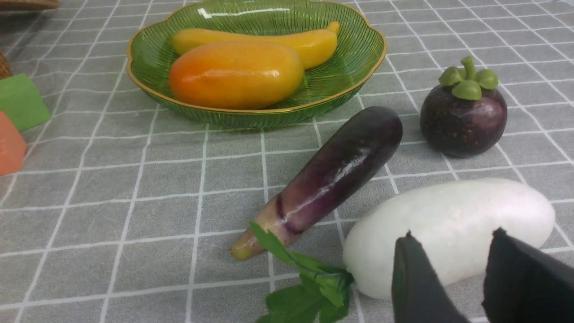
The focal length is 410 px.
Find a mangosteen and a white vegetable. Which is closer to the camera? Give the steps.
Mangosteen: pixel (463, 109), depth ~ 29.8 cm
White vegetable: pixel (451, 212), depth ~ 21.7 cm
Comparison: 21.7 < 29.8
Closer to the camera: white vegetable
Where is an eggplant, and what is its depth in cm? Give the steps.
Pixel: (361, 146)
Endpoints: (313, 155), (353, 194)
Size in the image = sqrt((353 - 313)**2 + (194 - 155)**2) = 56 px
True size ~ 3.9 cm
Distance = focal length * true size / size in the image = 410 * 3.9 / 56 = 28.6 cm
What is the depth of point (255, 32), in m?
0.482
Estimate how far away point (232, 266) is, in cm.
25.8
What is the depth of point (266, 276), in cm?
25.3
